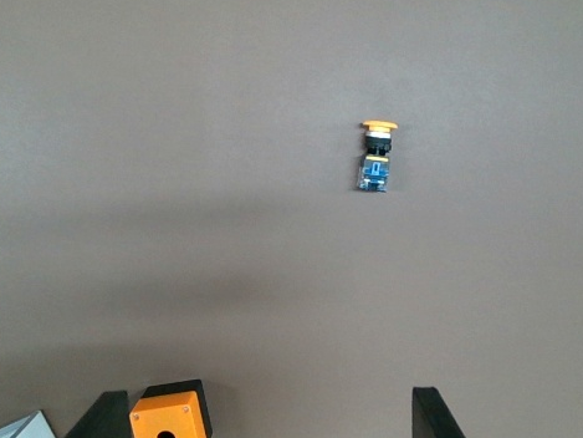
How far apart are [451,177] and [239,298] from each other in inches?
11.48

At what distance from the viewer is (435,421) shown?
125 mm

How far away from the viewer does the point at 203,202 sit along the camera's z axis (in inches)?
22.58

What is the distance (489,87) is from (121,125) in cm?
42.7

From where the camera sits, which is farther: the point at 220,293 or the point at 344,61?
the point at 220,293

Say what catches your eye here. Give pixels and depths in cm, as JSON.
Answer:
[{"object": "orange cube", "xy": [168, 427], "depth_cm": 54.7}, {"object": "button", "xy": [377, 157], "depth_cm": 52.8}]

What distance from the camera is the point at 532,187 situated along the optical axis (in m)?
0.557

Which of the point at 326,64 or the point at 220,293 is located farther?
the point at 220,293

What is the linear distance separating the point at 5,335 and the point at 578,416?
729mm

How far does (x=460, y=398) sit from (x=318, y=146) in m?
0.361

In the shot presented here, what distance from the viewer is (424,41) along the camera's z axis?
0.540 meters

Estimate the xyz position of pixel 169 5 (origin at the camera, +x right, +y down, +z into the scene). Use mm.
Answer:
(-137, -240, 544)

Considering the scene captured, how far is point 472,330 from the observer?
584mm

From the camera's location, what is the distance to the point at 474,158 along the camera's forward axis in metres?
0.555

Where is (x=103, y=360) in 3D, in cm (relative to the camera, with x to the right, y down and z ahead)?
(-23.5, 17.7, 60.4)

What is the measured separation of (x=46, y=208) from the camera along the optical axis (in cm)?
58.1

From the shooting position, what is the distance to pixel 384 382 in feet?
1.958
